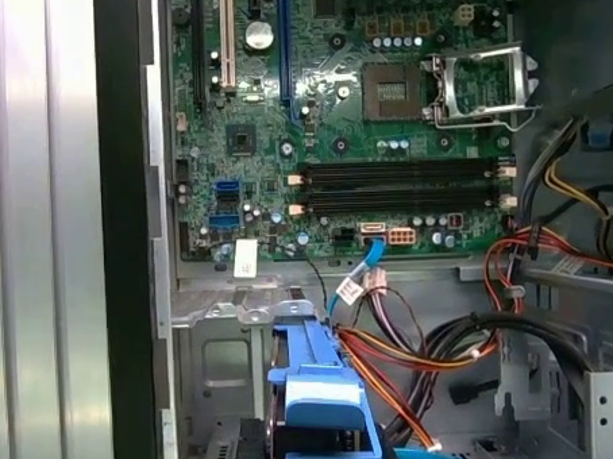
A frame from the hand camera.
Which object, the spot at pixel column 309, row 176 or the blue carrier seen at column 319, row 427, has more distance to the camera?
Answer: the spot at pixel column 309, row 176
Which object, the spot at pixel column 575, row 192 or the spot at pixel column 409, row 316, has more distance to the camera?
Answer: the spot at pixel column 409, row 316
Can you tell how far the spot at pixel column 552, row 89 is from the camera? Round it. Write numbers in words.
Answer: thirty-six centimetres
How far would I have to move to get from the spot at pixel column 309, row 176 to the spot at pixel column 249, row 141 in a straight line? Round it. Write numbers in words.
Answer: five centimetres
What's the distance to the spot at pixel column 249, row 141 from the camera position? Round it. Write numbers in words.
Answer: thirty-nine centimetres
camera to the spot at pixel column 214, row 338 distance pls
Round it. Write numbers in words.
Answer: forty centimetres
